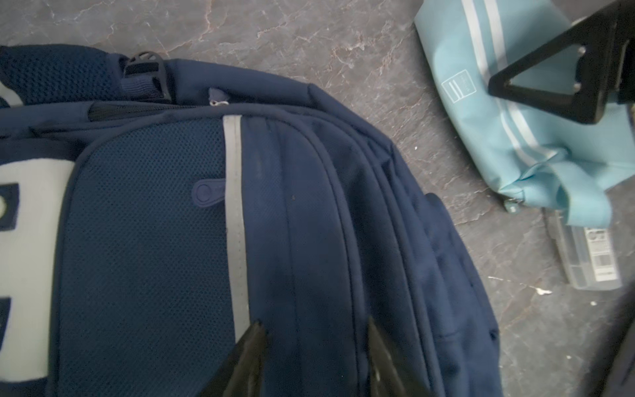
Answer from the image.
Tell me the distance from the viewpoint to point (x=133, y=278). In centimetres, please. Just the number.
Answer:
11.7
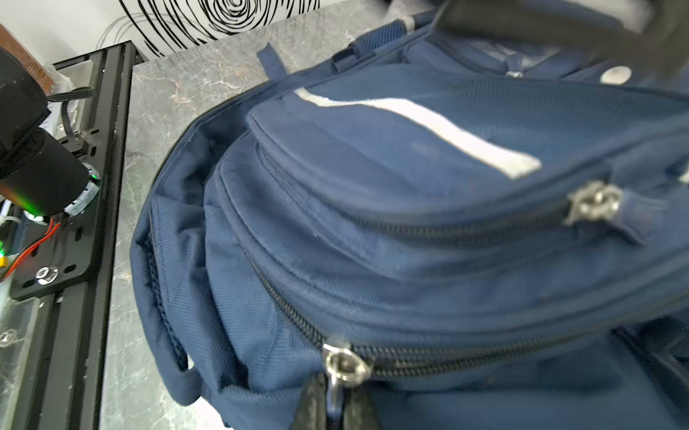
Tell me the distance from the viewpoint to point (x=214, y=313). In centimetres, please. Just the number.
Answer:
12.8
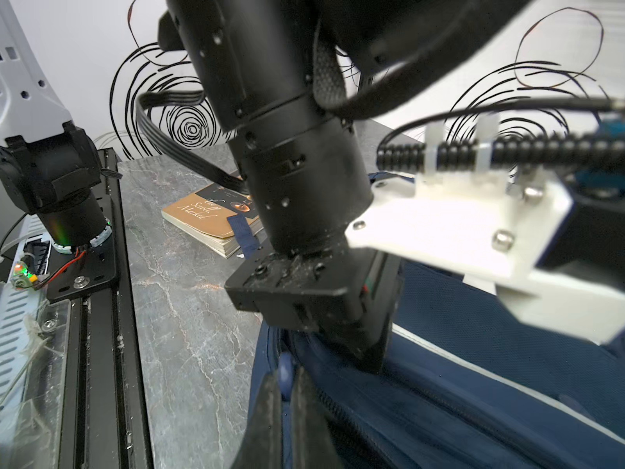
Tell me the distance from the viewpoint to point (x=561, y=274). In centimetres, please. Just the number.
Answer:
8.6
